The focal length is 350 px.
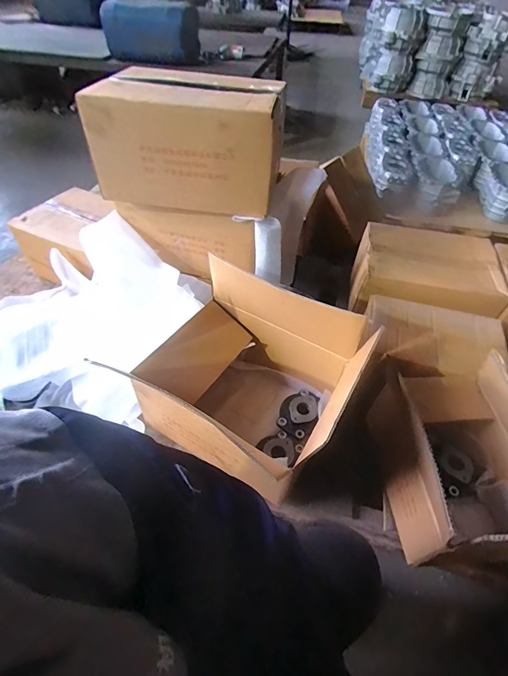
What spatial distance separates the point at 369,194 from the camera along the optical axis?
1.539m

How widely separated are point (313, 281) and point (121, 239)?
805mm

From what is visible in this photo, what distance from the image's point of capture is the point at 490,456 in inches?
28.83

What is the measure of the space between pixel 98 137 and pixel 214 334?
1.541 ft

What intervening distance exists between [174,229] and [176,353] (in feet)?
1.106

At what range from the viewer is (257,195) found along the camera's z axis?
2.506ft

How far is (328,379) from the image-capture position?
0.824 meters

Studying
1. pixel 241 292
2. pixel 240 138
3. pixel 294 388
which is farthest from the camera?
pixel 294 388

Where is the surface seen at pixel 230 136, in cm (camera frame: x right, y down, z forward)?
(-4.4, -38.8, 67.8)

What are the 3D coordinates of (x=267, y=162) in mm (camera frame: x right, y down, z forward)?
(28, -355, 711)

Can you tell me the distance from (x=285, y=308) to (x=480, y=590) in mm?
746

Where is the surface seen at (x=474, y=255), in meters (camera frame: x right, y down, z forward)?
(0.642, -0.240, 1.027)

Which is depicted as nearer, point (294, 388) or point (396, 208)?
point (294, 388)

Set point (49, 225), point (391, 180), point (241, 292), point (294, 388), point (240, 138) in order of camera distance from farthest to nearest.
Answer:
point (391, 180) → point (49, 225) → point (294, 388) → point (241, 292) → point (240, 138)

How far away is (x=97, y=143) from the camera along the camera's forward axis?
0.727m

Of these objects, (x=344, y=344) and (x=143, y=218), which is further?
(x=143, y=218)

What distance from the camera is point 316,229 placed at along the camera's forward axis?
137.9cm

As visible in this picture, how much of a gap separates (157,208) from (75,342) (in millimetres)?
397

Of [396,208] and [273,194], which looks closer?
[273,194]

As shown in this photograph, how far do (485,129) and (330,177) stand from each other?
119.7 centimetres

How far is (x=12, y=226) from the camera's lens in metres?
1.078

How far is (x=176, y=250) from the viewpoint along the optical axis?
36.65 inches

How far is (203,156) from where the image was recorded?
713 mm
